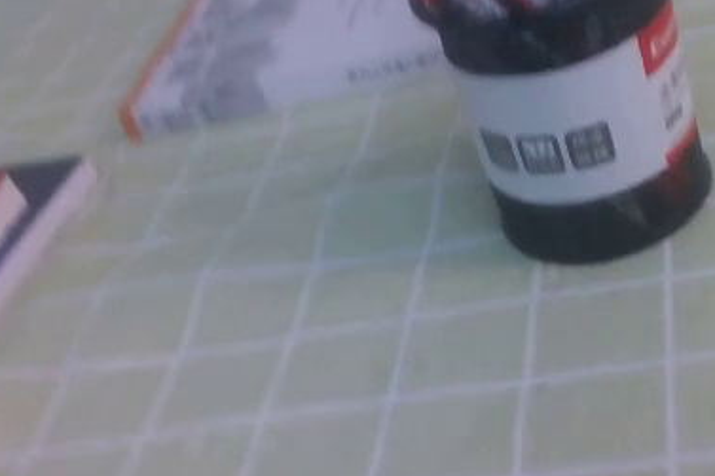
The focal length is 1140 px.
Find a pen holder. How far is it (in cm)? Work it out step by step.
Position in the image: (573, 90)
Edges: (475, 138), (685, 74)
Apparent size = √((685 - 475)² + (138 - 74)²) = 220 px
True size ≈ 7.6 cm
Distance = focal length × true size / apparent size = 1140 × 7.6 / 220 = 39.4 cm
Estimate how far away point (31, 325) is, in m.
0.487
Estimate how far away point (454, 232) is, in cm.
44.8
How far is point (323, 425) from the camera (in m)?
0.383
